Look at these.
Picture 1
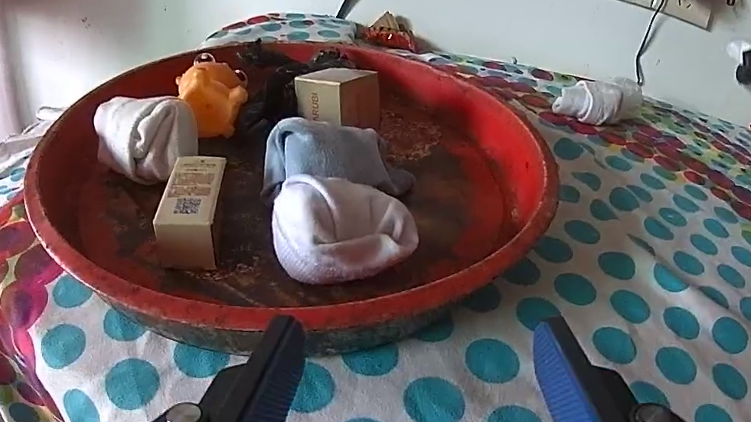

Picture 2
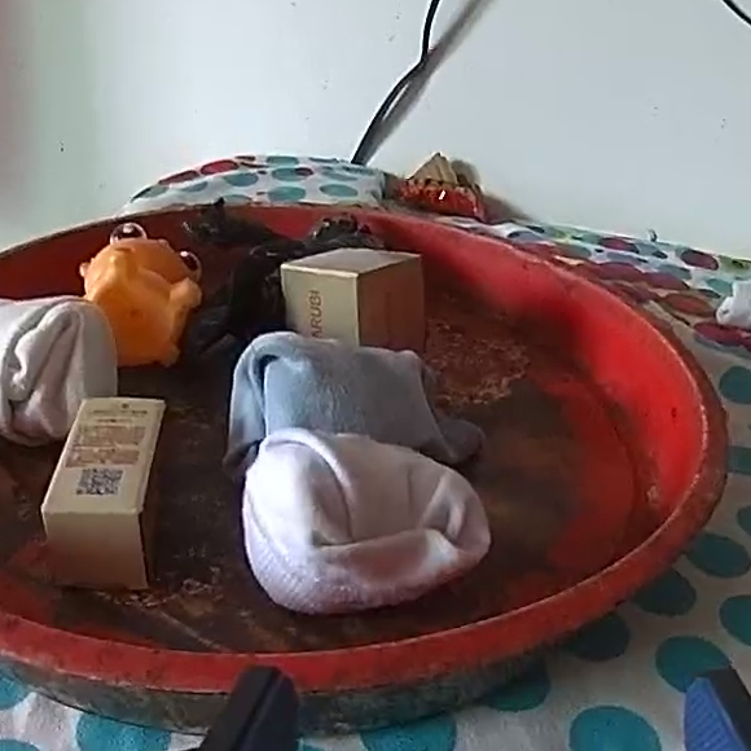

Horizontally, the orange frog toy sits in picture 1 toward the left.
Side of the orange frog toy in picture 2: left.
